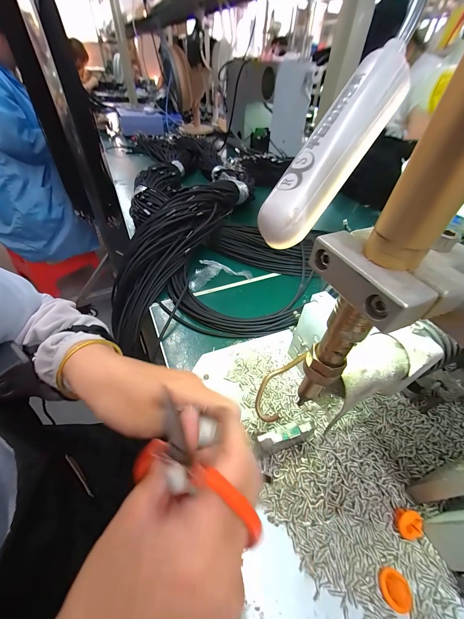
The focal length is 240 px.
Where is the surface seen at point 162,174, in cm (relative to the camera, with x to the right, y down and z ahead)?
(-18.3, -35.5, 63.6)

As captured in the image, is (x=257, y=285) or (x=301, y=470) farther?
(x=257, y=285)

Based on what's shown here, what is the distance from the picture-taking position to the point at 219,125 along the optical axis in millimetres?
1231

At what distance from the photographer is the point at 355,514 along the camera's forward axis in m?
0.192

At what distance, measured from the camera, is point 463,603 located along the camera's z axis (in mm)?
163

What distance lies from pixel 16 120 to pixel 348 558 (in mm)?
1464

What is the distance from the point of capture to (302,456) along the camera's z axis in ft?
0.697

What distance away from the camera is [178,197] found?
43.3cm

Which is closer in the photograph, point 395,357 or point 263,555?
point 395,357

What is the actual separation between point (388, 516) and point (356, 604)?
6.1cm

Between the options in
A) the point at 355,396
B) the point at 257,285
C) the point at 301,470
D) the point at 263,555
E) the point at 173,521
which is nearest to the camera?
the point at 173,521

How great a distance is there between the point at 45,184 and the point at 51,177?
42 mm

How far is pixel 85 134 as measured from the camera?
0.894m

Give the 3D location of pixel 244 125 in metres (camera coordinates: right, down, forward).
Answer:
(0.054, -0.806, 1.060)

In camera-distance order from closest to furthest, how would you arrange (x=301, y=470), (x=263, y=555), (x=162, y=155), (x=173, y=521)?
(x=173, y=521) < (x=263, y=555) < (x=301, y=470) < (x=162, y=155)

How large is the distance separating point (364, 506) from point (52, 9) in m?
1.227

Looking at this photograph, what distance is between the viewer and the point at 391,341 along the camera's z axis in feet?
0.498

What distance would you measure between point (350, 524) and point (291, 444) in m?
0.066

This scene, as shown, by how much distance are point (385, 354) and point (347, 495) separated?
0.134 m

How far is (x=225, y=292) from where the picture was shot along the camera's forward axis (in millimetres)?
398

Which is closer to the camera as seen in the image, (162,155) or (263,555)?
(263,555)

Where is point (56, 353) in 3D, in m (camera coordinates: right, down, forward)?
(-0.153, 0.039, 0.211)

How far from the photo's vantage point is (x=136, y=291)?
37.5cm
